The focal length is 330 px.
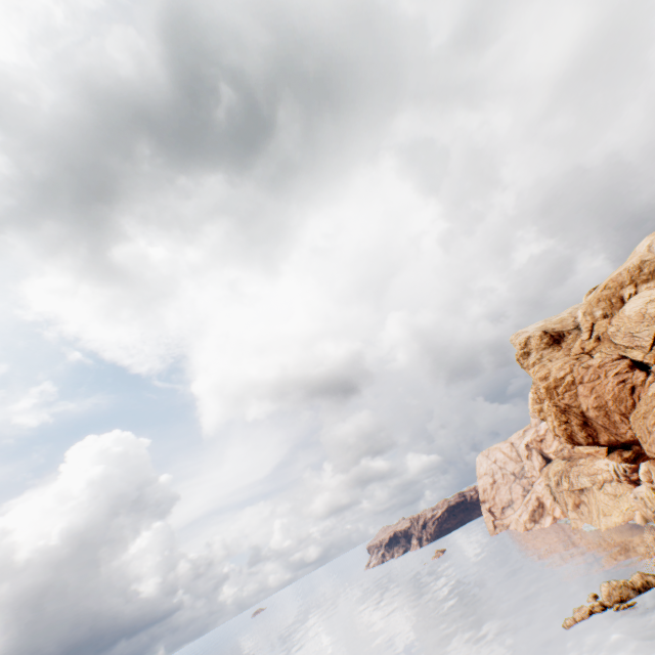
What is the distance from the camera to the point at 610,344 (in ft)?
157

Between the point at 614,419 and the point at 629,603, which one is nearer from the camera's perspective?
the point at 614,419

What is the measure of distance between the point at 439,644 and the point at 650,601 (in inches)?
1660

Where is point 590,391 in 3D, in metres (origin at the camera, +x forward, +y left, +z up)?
(46.38, -37.17, -9.06)

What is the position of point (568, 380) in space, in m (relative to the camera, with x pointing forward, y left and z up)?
(49.72, -36.59, -8.00)

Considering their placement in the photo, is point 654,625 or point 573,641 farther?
point 573,641

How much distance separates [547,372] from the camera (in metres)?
56.0

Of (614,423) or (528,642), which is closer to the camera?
(614,423)

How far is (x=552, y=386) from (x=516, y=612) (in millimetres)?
50746

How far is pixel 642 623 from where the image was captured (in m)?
45.9

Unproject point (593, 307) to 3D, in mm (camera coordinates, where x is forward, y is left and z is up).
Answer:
(53531, -43410, 3262)

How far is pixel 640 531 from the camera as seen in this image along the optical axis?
71.1 metres

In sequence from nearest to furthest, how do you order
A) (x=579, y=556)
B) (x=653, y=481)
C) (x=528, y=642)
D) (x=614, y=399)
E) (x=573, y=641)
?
(x=614, y=399) < (x=573, y=641) < (x=528, y=642) < (x=653, y=481) < (x=579, y=556)

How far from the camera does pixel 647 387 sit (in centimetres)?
4053

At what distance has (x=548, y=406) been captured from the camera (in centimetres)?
5481

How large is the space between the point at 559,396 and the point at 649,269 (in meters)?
22.0

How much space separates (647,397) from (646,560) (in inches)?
2530

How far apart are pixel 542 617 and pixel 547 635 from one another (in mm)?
6191

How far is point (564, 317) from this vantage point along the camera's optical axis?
209 feet

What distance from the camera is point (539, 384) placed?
5700 centimetres

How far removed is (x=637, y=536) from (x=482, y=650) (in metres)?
41.4

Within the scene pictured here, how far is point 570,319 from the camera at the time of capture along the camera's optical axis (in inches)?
2443

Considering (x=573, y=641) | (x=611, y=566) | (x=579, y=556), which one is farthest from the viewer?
(x=579, y=556)
